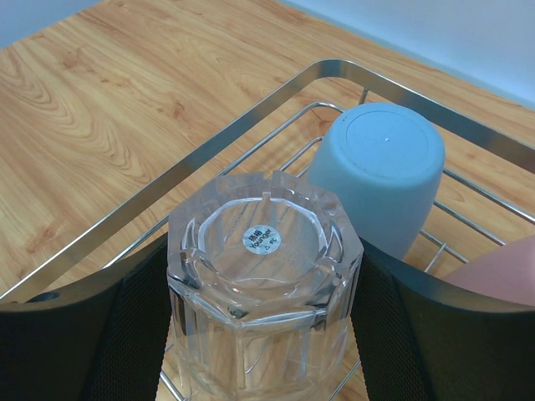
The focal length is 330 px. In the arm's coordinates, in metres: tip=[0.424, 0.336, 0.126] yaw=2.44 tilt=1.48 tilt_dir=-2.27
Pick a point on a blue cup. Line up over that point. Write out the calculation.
Blue cup: at (379, 158)
Where the gripper would land: (261, 243)
Offset right in the image ≈ 0.052 m
Offset up in the image ≈ 0.025 m
Image right, in the arm's axes = (cos(yaw), sin(yaw)) = (cos(2.44), sin(2.44)) = (-0.764, 0.645)
Image up, in the arm's axes = (-sin(yaw), cos(yaw)) = (-0.645, -0.764)
Move = offset right × image right + offset up × image up = 0.052 × (-0.764, 0.645) + 0.025 × (-0.645, -0.764) = (-0.056, 0.014) m
Target = tip + move = (0.424, 0.336) + (-0.056, 0.014) = (0.368, 0.350) m
Length of the move = √((-0.056)² + 0.014²) = 0.058 m
Already lined up (within 0.02 m)? 0.058 ≥ 0.02, so no
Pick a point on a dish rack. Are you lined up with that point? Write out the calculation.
Dish rack: at (498, 144)
Where the gripper would land: (261, 243)
Offset right in the image ≈ 0.127 m
Offset up in the image ≈ 0.054 m
Image right, in the arm's axes = (cos(yaw), sin(yaw)) = (cos(2.44), sin(2.44)) = (-0.764, 0.645)
Image up, in the arm's axes = (-sin(yaw), cos(yaw)) = (-0.645, -0.764)
Move = offset right × image right + offset up × image up = 0.127 × (-0.764, 0.645) + 0.054 × (-0.645, -0.764) = (-0.132, 0.041) m
Target = tip + move = (0.424, 0.336) + (-0.132, 0.041) = (0.292, 0.377) m
Length of the move = √((-0.132)² + 0.041²) = 0.138 m
Lined up (within 0.02 m)? 0.138 ≥ 0.02, so no
